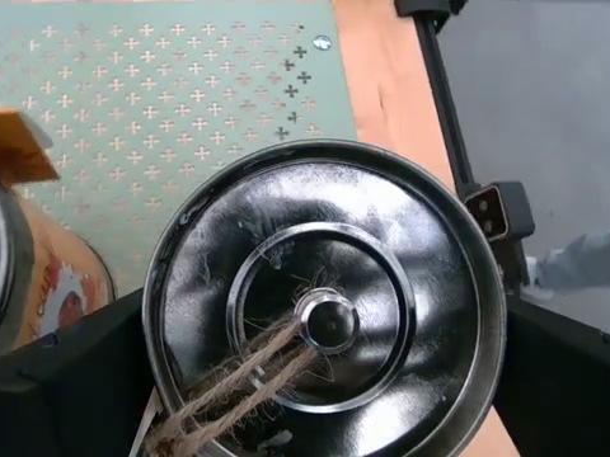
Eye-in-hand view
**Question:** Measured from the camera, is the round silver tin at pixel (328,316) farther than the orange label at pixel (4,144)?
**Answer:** No

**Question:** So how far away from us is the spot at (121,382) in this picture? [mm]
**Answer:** 77mm

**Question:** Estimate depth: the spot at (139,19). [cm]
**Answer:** 21.4cm

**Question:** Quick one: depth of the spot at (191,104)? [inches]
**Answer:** 8.3in

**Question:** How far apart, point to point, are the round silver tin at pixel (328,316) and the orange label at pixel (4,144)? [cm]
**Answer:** 11.0cm

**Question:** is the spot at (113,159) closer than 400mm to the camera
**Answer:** Yes

